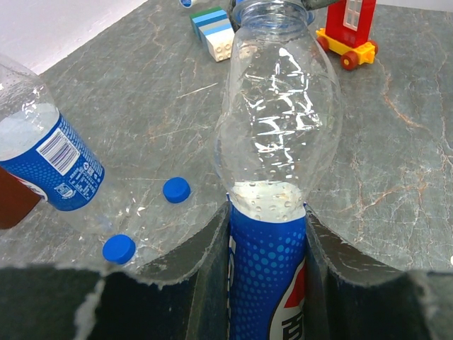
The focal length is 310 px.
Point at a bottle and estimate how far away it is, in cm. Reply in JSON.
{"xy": [19, 130], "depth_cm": 21.7}
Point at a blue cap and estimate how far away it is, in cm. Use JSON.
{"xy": [119, 247], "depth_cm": 31.4}
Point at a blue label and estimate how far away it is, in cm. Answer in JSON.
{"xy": [59, 168], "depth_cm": 25.0}
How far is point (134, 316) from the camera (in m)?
0.04
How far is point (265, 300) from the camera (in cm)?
10.2
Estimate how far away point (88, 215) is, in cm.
29.7
